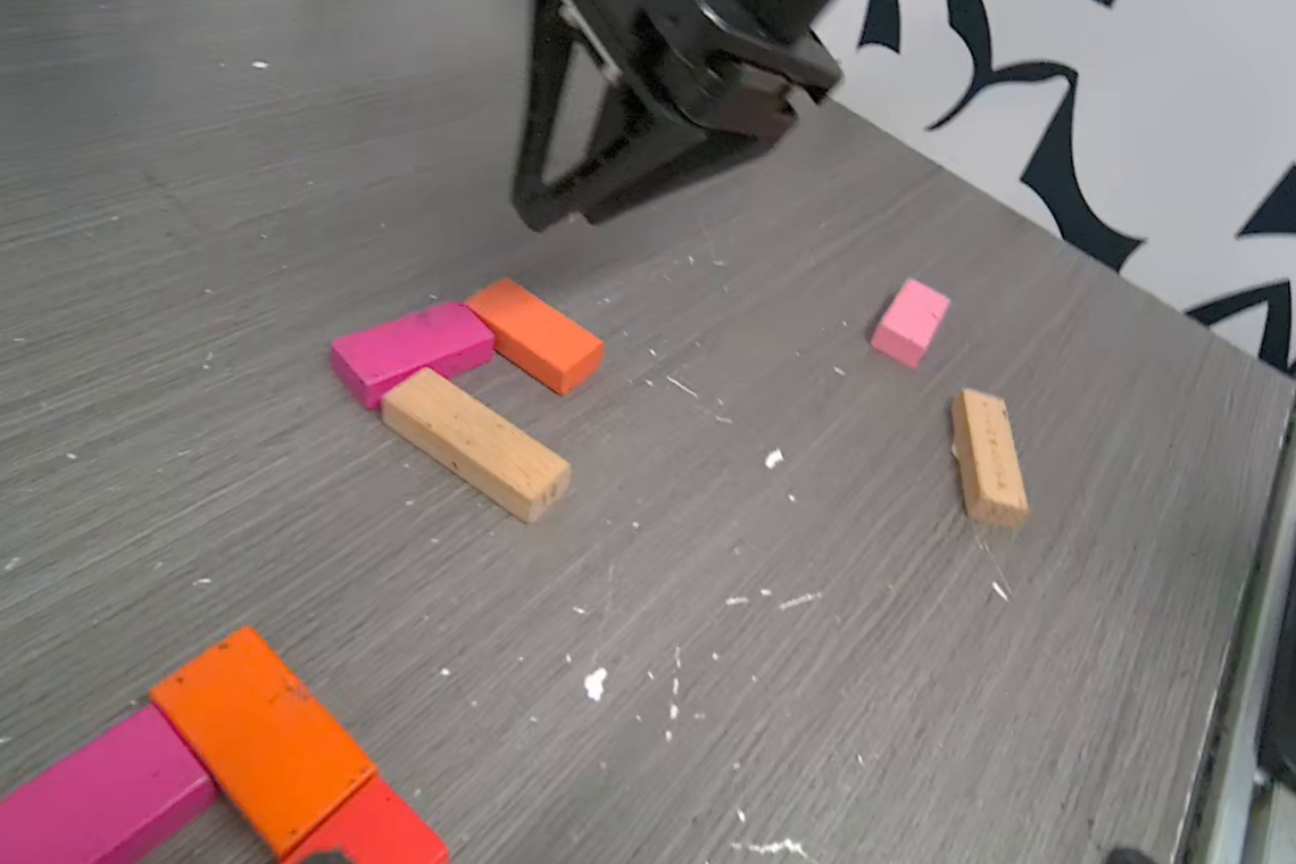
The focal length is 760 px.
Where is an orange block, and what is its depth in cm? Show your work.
Position in the image: (289, 766)
Edges: (198, 658), (329, 814)
Size in the image = sqrt((329 - 198)^2 + (814 - 658)^2) = 204 px
Real size ≈ 5.9 cm
Distance = focal length * real size / size in the image = 760 * 5.9 / 204 = 22.0 cm
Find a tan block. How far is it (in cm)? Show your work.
Position in the image: (432, 412)
Edges: (395, 387), (556, 499)
Size in the image = sqrt((556 - 395)^2 + (499 - 387)^2) = 196 px
Real size ≈ 7.8 cm
Distance = focal length * real size / size in the image = 760 * 7.8 / 196 = 30.2 cm
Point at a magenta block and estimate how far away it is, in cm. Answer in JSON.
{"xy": [107, 804], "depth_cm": 19.2}
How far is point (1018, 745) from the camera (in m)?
0.291
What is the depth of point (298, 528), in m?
0.272
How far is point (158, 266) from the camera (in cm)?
33.7
